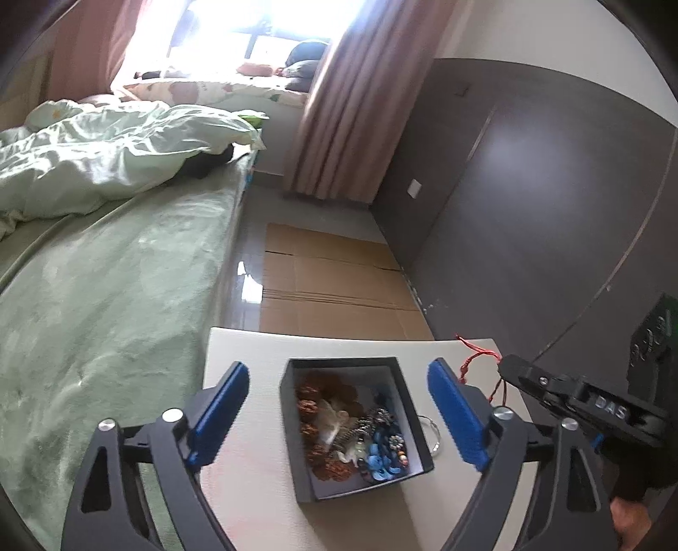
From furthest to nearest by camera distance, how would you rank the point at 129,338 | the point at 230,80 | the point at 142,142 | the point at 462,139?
the point at 230,80 → the point at 462,139 → the point at 142,142 → the point at 129,338

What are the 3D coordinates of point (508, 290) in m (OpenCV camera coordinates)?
(0.555, 0.000, 0.726)

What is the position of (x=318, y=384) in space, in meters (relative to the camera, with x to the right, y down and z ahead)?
(-0.017, 0.081, 0.216)

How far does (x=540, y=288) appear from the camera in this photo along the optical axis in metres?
0.609

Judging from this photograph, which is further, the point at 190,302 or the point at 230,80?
the point at 230,80

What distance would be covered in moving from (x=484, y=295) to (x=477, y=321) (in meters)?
0.097

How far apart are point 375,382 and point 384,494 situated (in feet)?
0.387

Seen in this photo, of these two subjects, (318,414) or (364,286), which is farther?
(364,286)

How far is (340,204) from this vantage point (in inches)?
67.44

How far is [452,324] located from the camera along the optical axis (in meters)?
0.963

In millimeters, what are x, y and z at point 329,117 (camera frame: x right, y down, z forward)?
(-50, -948, 1204)

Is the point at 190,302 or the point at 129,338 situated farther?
the point at 190,302

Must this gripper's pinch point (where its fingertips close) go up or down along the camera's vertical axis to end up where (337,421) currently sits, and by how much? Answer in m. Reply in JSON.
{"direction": "down", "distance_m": 0.077}

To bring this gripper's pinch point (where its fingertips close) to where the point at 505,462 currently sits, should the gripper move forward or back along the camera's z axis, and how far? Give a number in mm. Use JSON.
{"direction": "back", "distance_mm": 82}

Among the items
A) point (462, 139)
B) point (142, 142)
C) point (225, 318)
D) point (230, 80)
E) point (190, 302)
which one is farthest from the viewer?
point (230, 80)

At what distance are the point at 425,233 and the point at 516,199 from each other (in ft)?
1.706

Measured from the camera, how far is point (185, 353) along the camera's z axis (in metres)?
0.240

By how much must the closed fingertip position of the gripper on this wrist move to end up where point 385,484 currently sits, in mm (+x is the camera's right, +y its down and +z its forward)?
(34, 109, 21)

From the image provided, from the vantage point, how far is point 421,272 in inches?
46.85

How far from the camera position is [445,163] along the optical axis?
104.5 centimetres

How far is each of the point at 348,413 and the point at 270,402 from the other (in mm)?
75

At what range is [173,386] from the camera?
20.7 cm

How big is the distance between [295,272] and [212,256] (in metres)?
0.711

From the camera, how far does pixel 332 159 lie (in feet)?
4.516

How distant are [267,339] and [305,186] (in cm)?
140.2

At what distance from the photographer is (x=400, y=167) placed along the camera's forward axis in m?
1.420

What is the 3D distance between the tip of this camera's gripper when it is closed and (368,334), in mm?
846
